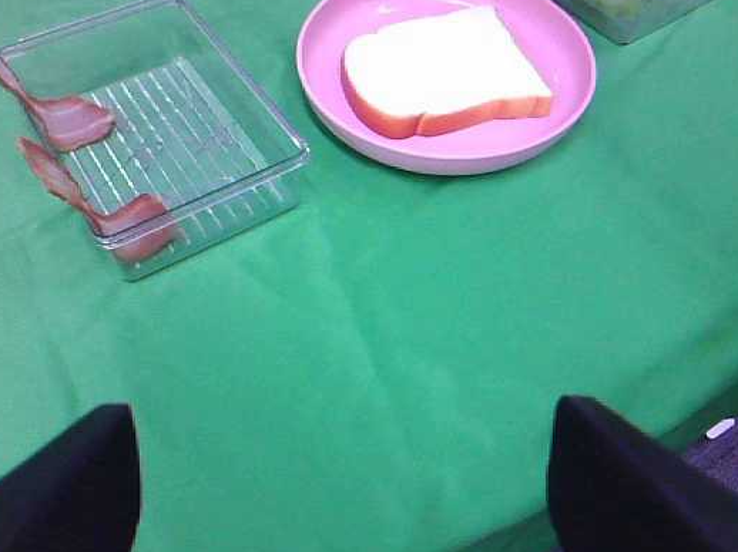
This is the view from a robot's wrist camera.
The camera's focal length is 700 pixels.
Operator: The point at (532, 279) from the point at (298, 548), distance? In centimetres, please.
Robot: 20.5cm
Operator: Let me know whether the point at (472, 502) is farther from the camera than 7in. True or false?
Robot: true
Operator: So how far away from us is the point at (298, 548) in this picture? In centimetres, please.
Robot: 33.3cm
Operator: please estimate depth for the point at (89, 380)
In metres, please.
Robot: 0.375m
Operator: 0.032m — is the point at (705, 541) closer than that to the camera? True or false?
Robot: false
